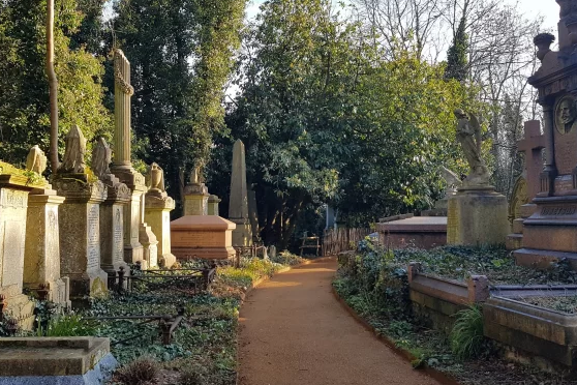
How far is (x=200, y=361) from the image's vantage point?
597 cm

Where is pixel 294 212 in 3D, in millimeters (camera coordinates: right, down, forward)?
(261, 935, 25388)

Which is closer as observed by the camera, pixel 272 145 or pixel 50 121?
pixel 50 121

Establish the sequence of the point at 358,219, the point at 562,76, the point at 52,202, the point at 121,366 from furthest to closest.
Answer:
1. the point at 358,219
2. the point at 562,76
3. the point at 52,202
4. the point at 121,366

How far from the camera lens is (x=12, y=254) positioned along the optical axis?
6662mm

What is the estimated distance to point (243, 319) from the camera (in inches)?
373

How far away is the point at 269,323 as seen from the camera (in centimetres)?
920

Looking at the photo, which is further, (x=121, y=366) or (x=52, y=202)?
(x=52, y=202)

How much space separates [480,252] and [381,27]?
923 inches

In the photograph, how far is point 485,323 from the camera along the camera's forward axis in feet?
19.6

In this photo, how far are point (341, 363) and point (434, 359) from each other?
3.75 feet

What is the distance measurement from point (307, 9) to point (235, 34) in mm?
3620

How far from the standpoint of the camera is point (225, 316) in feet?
27.9

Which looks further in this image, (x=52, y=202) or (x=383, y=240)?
(x=383, y=240)

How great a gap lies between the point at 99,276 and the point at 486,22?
28657 mm

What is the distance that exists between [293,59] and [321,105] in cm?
238

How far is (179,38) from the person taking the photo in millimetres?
22529

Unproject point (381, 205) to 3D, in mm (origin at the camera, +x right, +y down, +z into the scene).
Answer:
(4540, 626, 26791)

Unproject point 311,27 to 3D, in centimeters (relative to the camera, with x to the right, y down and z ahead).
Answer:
(104, -737, 2403)

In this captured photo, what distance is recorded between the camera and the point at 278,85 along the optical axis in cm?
2410

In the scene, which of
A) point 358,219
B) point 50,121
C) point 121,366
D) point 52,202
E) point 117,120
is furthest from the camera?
point 358,219

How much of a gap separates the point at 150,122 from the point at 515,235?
16.0 metres

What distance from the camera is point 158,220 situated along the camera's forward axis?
14.8 metres
